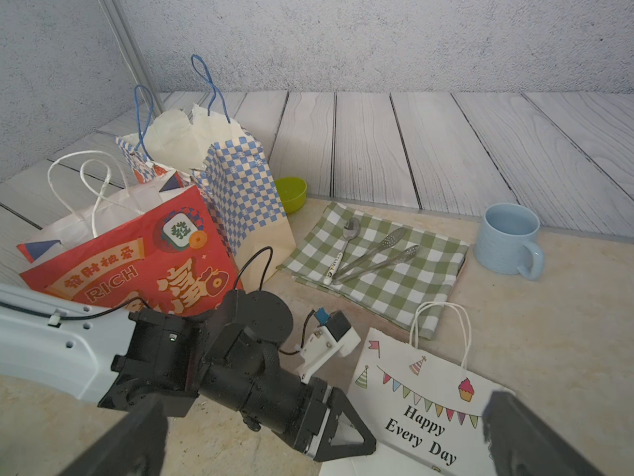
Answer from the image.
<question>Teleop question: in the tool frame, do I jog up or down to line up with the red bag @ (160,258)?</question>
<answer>down</answer>
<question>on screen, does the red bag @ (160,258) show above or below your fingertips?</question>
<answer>above</answer>
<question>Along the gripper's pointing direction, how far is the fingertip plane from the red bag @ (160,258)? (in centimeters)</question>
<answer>approx. 29.9 cm</answer>
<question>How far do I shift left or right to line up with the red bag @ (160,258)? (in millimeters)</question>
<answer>231 mm left</answer>
